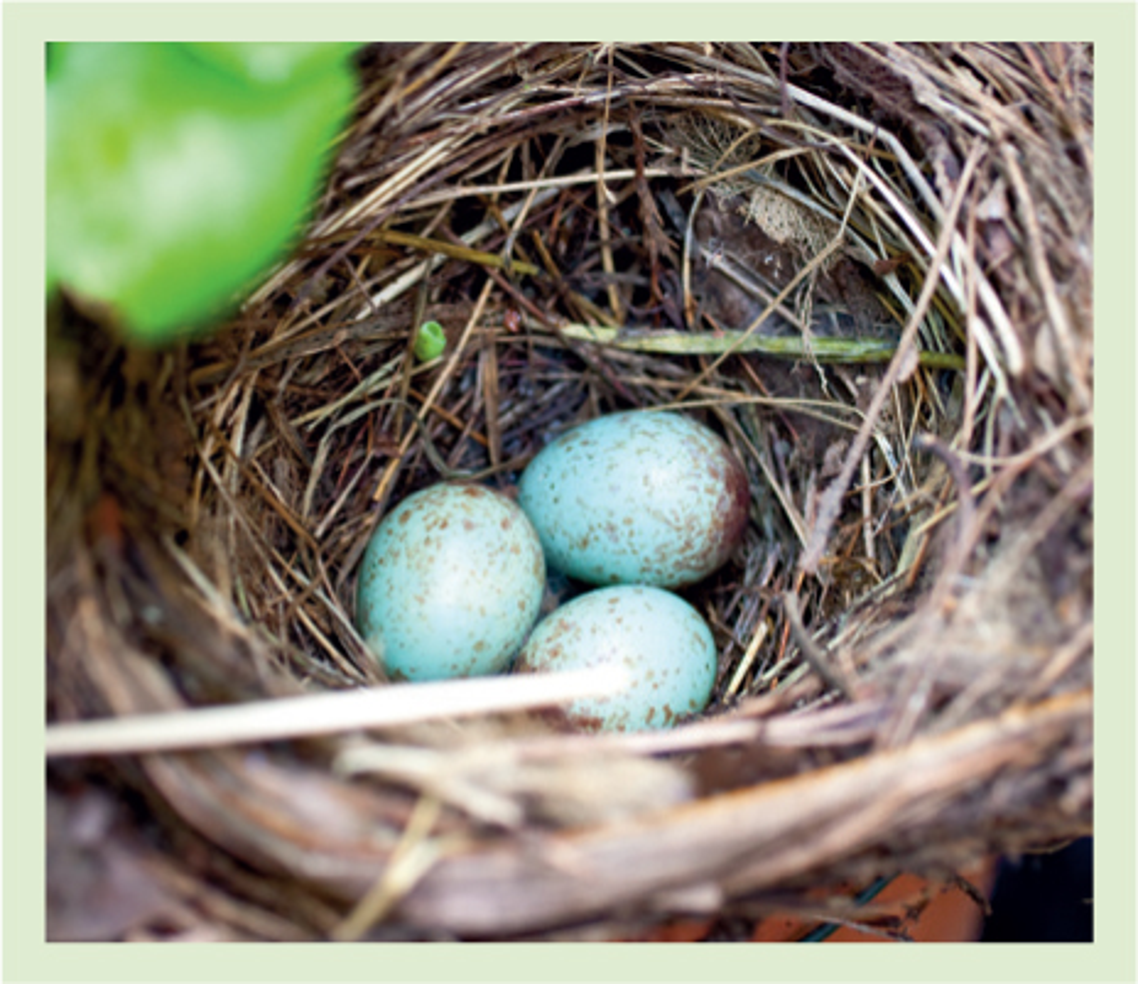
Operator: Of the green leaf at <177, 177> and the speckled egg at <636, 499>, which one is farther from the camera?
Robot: The speckled egg is deeper.
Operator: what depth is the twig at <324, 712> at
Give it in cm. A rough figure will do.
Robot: Approximately 12 centimetres.
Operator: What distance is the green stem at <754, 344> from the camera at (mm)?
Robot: It's roughly 178 millimetres from the lens.
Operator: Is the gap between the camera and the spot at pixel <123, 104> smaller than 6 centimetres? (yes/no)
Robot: no
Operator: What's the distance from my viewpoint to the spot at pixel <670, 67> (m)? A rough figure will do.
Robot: I'd estimate 0.17 metres.
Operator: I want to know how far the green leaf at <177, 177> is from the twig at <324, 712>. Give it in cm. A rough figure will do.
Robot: They're about 5 centimetres apart.
